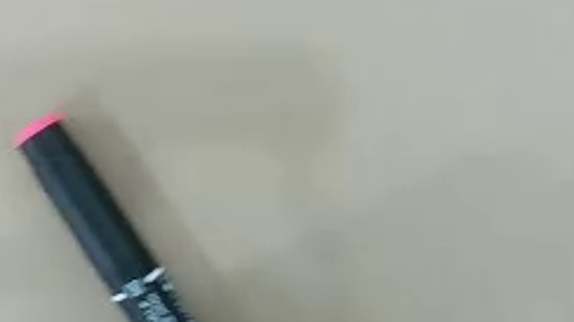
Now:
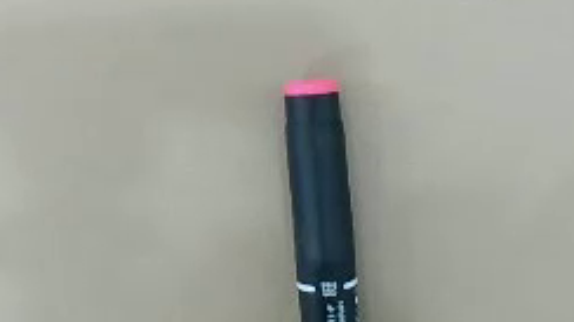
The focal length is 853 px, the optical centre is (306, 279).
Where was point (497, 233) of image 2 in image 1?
[427, 212]
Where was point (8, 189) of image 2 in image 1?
out of view
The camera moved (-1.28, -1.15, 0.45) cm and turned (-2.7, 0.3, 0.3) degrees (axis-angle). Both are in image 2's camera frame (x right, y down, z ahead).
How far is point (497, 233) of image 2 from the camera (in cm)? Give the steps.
Same point in image 1: (427, 212)
Lens distortion: small
Corrected for the turn = (427, 212) rotated by (2.7, -0.3, -0.3) degrees = (423, 171)
Disparity in x = 423 - 497 = -74 px
Pixels from centre = 423 - 306 = 117 px
Depth = (focal length * move right - pixels from centre * move ahead) / disparity = (853 * (-1.28) - 117 * 0.45) / (-74) = (-1091.84 - 52.65) / (-74) = -1144.49 / (-74) = 15.5 cm
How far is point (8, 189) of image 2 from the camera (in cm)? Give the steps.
Same point in image 1: out of view, so can't triangulate
Estimated depth ~ 14.6 cm
